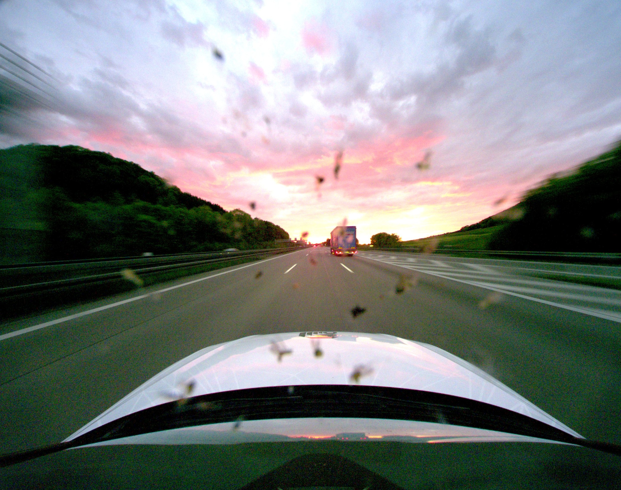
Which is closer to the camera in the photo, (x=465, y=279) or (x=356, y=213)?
(x=465, y=279)

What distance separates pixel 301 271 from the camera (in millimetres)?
13468

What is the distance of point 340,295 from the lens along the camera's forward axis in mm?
6970

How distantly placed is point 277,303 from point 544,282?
9.50m

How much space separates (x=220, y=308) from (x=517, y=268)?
1568 cm

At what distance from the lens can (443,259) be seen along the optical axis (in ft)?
70.0

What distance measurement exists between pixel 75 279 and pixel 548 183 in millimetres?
31984

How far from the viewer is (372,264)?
58.0ft

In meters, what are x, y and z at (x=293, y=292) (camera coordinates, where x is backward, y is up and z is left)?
(-7.45, -1.56, 0.68)

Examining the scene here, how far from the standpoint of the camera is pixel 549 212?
20057 millimetres

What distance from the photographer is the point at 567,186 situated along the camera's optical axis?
18.1 m

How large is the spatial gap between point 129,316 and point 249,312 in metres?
2.67

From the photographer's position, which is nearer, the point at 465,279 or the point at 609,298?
the point at 609,298

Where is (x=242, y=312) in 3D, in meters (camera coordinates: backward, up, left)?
(-5.29, -1.56, 1.66)

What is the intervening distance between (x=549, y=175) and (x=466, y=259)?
1521 centimetres

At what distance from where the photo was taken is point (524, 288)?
7.44 meters

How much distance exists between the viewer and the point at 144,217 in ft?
175

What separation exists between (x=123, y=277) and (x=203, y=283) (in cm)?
266

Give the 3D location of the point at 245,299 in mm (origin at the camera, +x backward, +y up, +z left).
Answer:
(-6686, -1583, 2001)

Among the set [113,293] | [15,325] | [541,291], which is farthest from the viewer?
[113,293]

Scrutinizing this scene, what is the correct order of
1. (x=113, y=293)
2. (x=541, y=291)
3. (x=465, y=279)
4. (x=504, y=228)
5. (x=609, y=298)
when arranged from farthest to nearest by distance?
(x=504, y=228), (x=465, y=279), (x=113, y=293), (x=541, y=291), (x=609, y=298)

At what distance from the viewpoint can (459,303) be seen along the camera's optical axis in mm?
5778
